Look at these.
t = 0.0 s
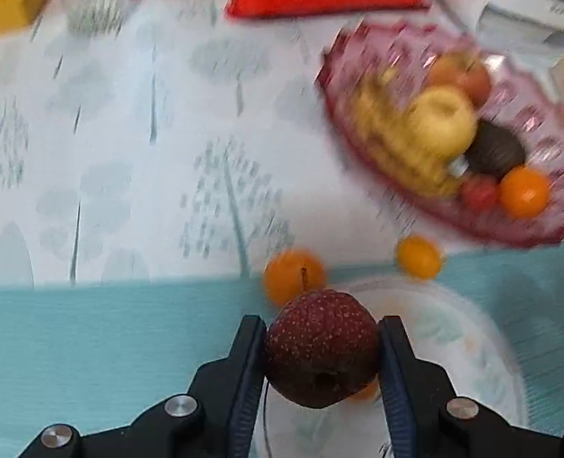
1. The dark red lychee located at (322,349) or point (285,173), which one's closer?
Closer: the dark red lychee located at (322,349)
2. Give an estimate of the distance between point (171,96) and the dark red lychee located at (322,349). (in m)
Around 0.336 metres.
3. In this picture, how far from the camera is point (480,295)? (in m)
That's 0.308 metres.
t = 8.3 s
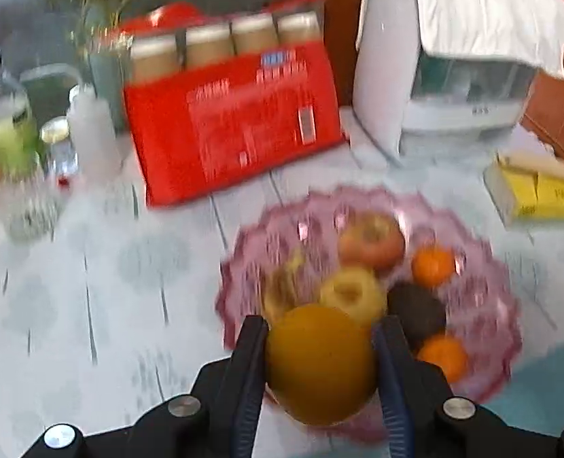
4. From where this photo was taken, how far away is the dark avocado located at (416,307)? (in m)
0.358 metres.
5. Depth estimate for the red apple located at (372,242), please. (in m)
Depth: 0.391 metres.
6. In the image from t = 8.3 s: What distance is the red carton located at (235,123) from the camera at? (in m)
Close to 0.486 metres.
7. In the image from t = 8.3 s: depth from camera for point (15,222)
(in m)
Roughly 0.448 metres from the viewpoint.
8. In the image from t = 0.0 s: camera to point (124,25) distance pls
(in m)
Roughly 0.435 metres.
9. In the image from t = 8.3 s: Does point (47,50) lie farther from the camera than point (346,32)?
no
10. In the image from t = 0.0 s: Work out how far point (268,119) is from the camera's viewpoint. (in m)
I'd estimate 0.377 metres.
